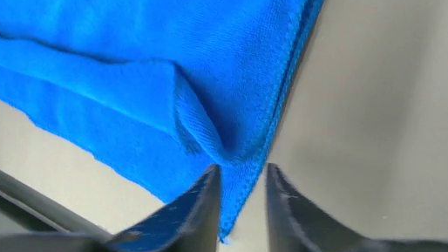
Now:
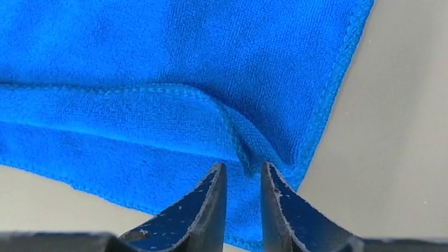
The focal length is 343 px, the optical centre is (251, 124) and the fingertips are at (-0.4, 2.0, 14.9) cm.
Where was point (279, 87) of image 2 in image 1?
[231, 83]
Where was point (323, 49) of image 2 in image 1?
[267, 47]
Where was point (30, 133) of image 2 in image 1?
[69, 102]
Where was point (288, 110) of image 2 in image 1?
[239, 105]
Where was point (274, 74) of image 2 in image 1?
[225, 71]
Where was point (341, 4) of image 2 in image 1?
[281, 1]
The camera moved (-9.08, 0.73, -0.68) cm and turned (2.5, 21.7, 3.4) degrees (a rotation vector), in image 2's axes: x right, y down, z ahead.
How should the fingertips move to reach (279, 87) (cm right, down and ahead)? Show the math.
In image 1: (231, 83)
Lens distortion: small
Corrected for the turn = (231, 83) rotated by (-2.5, -21.7, -3.4) degrees = (89, 100)
Parallax in x = 89 − 279 = -190 px
Pixels from centre = 89 − 251 = -162 px
Depth = (focal length × move right − pixels from centre × move ahead) / parallax = (343 × (-9.08) − (-162) × (-0.68)) / (-190) = (-3114.44 − 110.16) / (-190) = -3224.6 / (-190) = 17.0 cm
Right of the camera = (x − centre x) × depth / focal length = (279 − 251) × 17.0 / 343 = 1.4 cm
Down from the camera = (y − centre y) × depth / focal length = (87 − 124) × 17.0 / 343 = -1.8 cm
From the fingertips = (right, down, depth) − fingertips = (1.4, -1.8, 17.0) − (-0.4, 2.0, 14.9) = (1.8, -3.8, 2.1) cm
If I closed now, would that point be between the fingertips? no
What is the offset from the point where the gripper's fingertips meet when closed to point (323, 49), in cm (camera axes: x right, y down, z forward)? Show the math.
In image 1: (267, 47)
Lens distortion: small
Corrected for the turn = (267, 47) rotated by (-2.5, -21.7, -3.4) degrees = (129, 62)
Parallax in x = 129 − 323 = -194 px
Pixels from centre = 129 − 251 = -122 px
Depth = (focal length × move right − pixels from centre × move ahead) / parallax = (343 × (-9.08) − (-122) × (-0.68)) / (-194) = (-3114.44 − 82.96) / (-194) = -3197.4 / (-194) = 16.5 cm
Right of the camera = (x − centre x) × depth / focal length = (323 − 251) × 16.5 / 343 = 3.5 cm
Down from the camera = (y − centre y) × depth / focal length = (49 − 124) × 16.5 / 343 = -3.6 cm
From the fingertips = (right, down, depth) − fingertips = (3.5, -3.6, 16.5) − (-0.4, 2.0, 14.9) = (3.9, -5.6, 1.6) cm
If I closed now, would that point be between the fingertips? no
